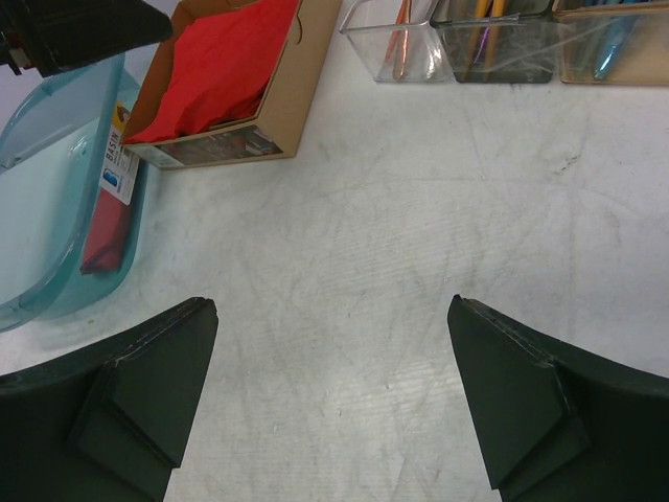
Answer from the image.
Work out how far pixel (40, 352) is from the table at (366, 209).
Estimated: 43.4 cm.
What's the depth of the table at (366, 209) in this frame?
Maybe 33.7 cm.
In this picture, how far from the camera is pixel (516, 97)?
Its depth is about 30.8 cm.
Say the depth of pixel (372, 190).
About 34.0 cm.
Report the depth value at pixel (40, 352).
I'd say 48.5 cm.
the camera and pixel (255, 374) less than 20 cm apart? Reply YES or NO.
NO
